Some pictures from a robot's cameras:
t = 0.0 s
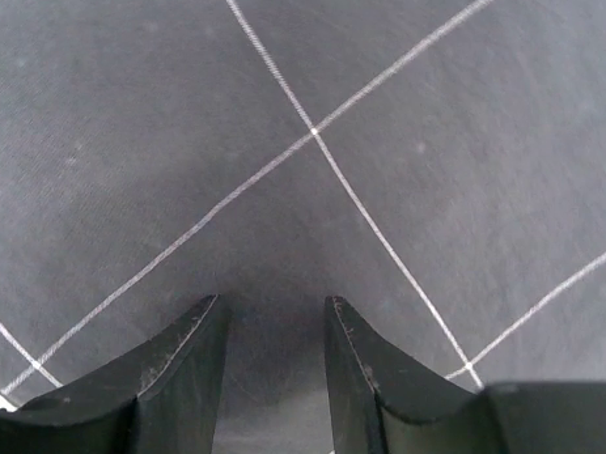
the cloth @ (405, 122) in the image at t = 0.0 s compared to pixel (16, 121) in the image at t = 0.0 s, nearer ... pixel (16, 121) in the image at t = 0.0 s
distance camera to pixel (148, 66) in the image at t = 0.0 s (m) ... 0.121
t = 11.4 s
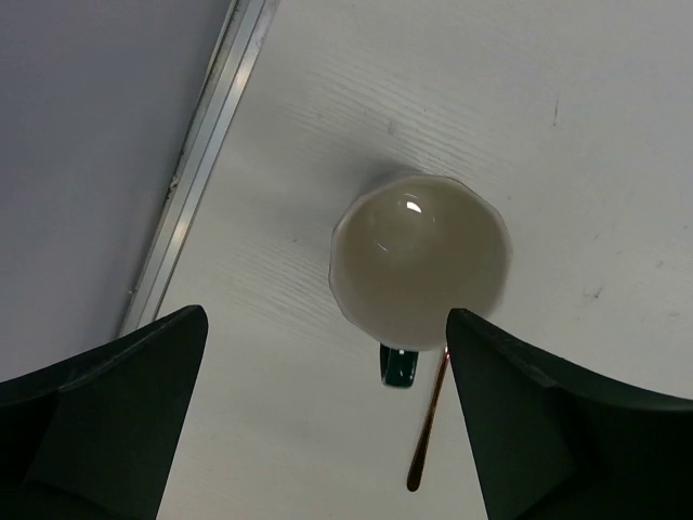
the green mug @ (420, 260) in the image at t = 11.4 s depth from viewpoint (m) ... 0.197
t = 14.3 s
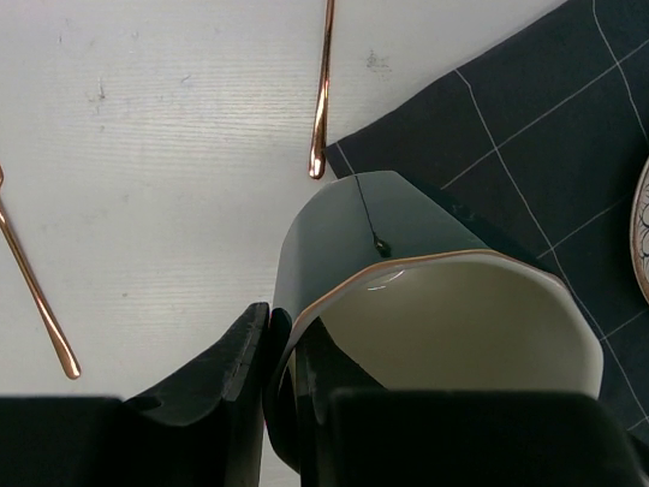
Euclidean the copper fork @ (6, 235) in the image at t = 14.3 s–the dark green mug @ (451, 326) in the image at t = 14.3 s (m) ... 0.324
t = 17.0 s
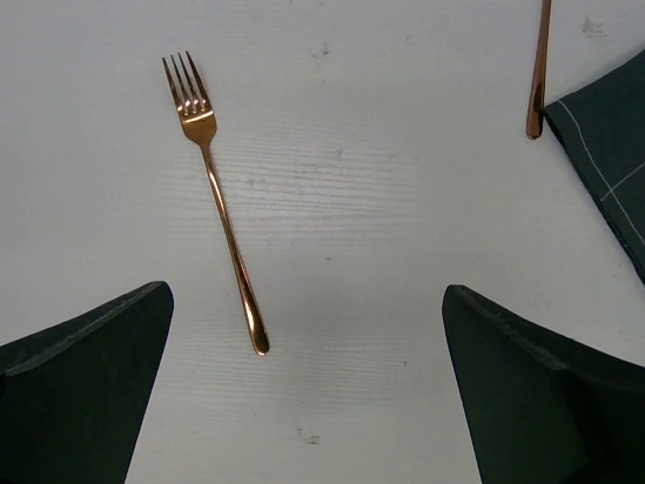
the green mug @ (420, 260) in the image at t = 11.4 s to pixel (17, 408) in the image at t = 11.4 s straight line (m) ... 0.160
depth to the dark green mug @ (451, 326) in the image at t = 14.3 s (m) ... 0.162
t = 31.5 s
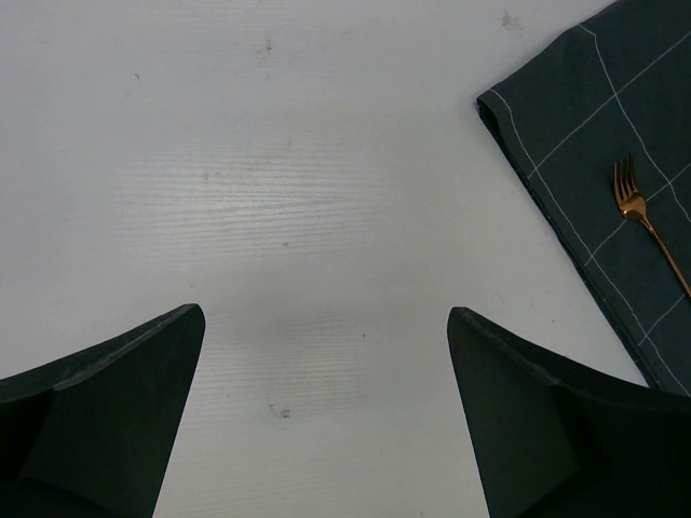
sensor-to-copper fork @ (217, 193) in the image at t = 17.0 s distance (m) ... 0.318
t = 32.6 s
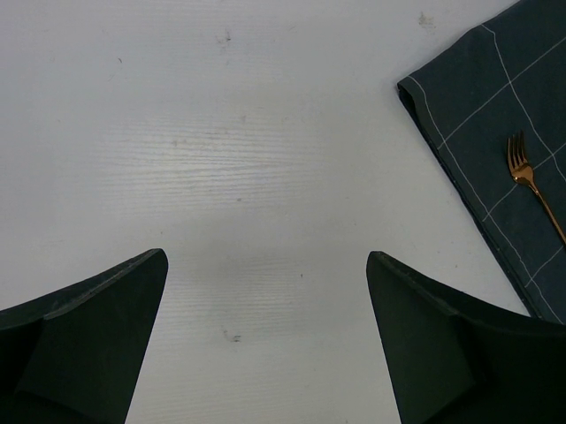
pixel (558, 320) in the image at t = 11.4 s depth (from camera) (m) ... 0.312
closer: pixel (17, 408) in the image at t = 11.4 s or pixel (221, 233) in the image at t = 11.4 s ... pixel (17, 408) in the image at t = 11.4 s
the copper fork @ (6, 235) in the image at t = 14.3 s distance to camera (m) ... 0.329
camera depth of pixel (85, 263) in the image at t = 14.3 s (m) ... 0.340
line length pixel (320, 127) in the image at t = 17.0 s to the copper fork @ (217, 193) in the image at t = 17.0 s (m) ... 0.084
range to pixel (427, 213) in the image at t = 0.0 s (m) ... 0.151
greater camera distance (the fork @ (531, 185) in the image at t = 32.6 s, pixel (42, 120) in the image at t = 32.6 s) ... fork @ (531, 185) in the image at t = 32.6 s
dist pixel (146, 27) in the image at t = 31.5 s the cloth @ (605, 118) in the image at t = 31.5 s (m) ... 0.359
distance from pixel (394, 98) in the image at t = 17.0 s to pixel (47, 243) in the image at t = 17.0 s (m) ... 0.263
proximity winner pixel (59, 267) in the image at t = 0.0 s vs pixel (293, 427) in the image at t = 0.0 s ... pixel (59, 267) in the image at t = 0.0 s
